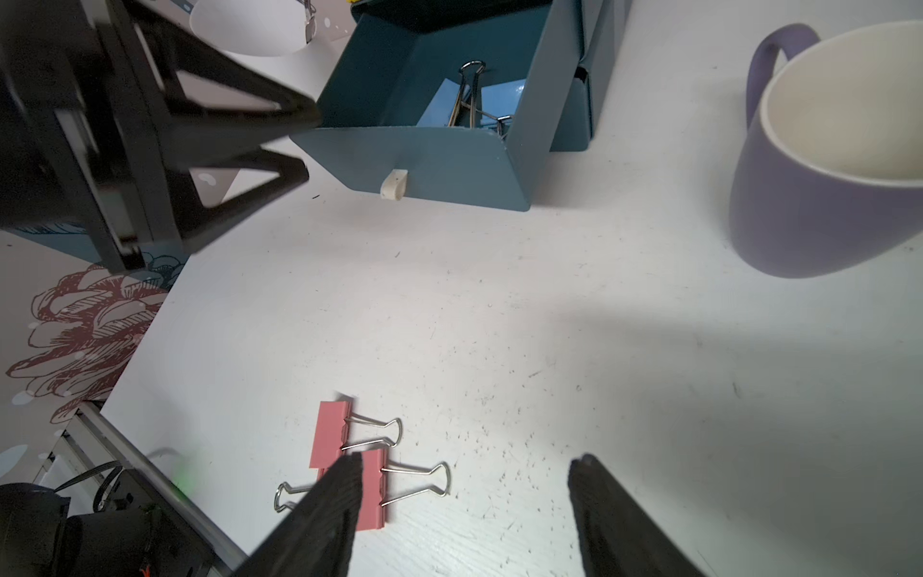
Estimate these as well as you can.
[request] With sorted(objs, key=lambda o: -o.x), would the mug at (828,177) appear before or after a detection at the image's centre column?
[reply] before
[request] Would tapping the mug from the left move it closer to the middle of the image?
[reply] no
